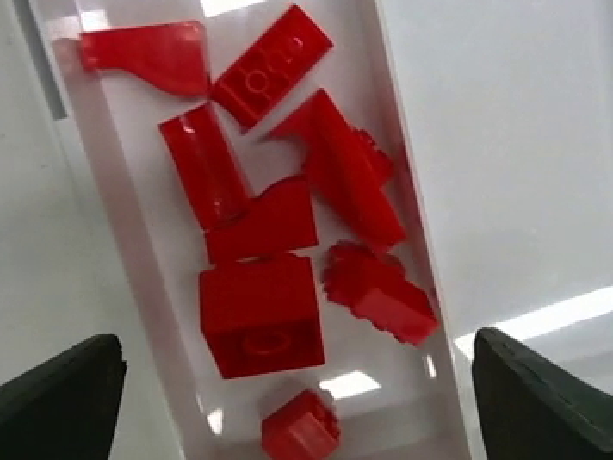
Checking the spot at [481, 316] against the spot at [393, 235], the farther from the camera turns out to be the spot at [481, 316].
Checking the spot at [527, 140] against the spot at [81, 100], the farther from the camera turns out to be the spot at [527, 140].
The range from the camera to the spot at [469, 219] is 210 mm.
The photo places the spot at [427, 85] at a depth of 201 mm.
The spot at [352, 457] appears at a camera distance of 227 mm.
